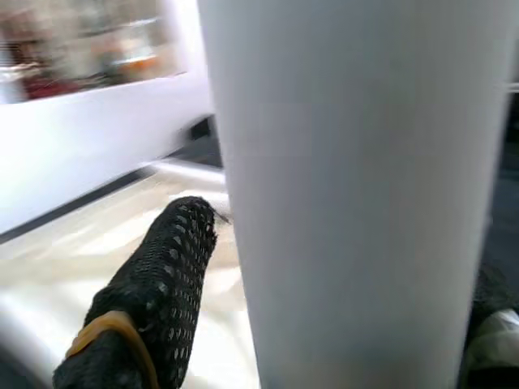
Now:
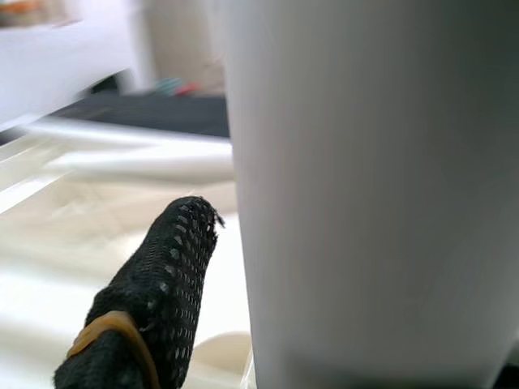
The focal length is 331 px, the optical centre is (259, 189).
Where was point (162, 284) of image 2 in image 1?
on the gripper
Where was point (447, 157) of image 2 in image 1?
out of view
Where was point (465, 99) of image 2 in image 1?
out of view
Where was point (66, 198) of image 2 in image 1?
hidden
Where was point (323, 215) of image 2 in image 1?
out of view
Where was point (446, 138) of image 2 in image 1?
out of view
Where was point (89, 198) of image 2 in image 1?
hidden
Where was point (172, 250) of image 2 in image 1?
on the gripper
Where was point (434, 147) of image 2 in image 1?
out of view
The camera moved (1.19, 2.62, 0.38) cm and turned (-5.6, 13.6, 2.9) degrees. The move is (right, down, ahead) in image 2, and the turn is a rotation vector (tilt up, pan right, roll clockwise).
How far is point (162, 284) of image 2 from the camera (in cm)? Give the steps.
Same point in image 1: it moves with the camera, so can't triangulate
Depth ≈ 6.2 cm
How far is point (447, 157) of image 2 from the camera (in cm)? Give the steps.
Same point in image 1: out of view, so can't triangulate
Depth ≈ 5.4 cm
